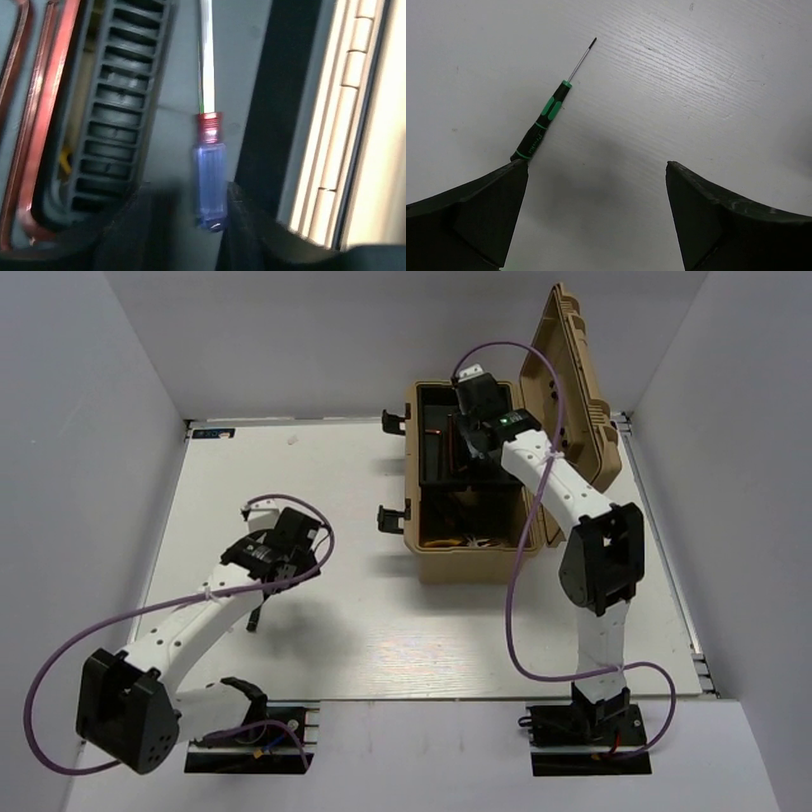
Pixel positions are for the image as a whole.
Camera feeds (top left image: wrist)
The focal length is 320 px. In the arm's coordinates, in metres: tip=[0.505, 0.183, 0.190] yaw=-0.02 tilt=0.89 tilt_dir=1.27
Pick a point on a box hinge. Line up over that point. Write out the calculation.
Box hinge: pixel (363, 77)
Spot straight below the gripper: (165, 178)
Offset right in the image ≈ 0.096 m
Offset up in the image ≈ 0.059 m
Image right, in the arm's axes = (cos(yaw), sin(yaw)) = (cos(-0.02), sin(-0.02)) = (1.000, -0.020)
Image up, in the arm's axes = (-sin(yaw), cos(yaw)) = (0.020, 1.000)
Move = offset right × image right + offset up × image up = 0.096 × (1.000, -0.020) + 0.059 × (0.020, 1.000) = (0.097, 0.057) m
New position = tip + move = (0.505, 0.183) + (0.097, 0.057) = (0.602, 0.240) m
Length of the move = √(0.097² + 0.057²) = 0.113 m
Already lined up (within 0.02 m)? 0.113 ≥ 0.02, so no
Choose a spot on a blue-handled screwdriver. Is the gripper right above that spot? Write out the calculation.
Blue-handled screwdriver: pixel (209, 178)
Spot straight below the gripper: (165, 178)
Offset right in the image ≈ 0.026 m
Offset up in the image ≈ 0.001 m
Image right, in the arm's axes = (cos(yaw), sin(yaw)) = (cos(-0.02), sin(-0.02)) = (1.000, -0.020)
Image up, in the arm's axes = (-sin(yaw), cos(yaw)) = (0.020, 1.000)
Move = offset right × image right + offset up × image up = 0.026 × (1.000, -0.020) + 0.001 × (0.020, 1.000) = (0.026, 0.000) m
New position = tip + move = (0.505, 0.183) + (0.026, 0.000) = (0.531, 0.183) m
Length of the move = √(0.026² + 0.000²) = 0.026 m
Lined up (within 0.02 m)? 0.026 ≥ 0.02, so no
